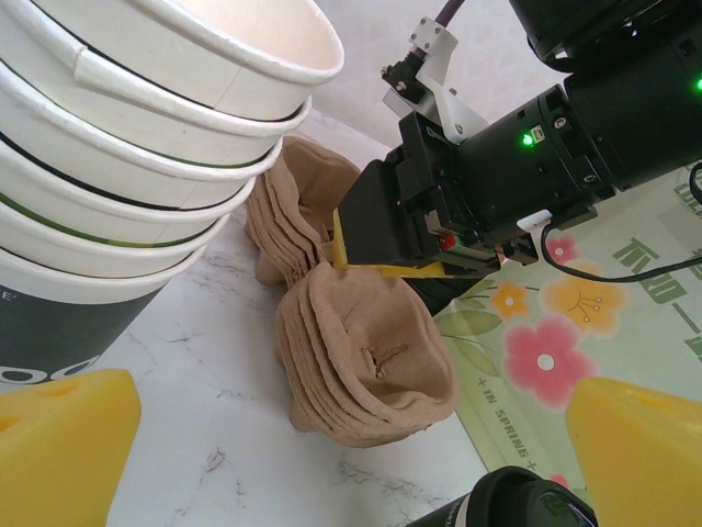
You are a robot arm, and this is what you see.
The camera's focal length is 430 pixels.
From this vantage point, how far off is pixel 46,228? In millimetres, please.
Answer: 110 millimetres
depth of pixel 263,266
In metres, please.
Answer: 0.311 metres
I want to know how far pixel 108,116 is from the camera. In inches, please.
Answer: 3.6 inches
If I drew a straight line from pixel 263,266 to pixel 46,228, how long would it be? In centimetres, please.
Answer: 20.2 centimetres
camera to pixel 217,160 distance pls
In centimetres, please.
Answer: 11.0 centimetres
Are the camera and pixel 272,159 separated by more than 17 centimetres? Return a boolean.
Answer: false
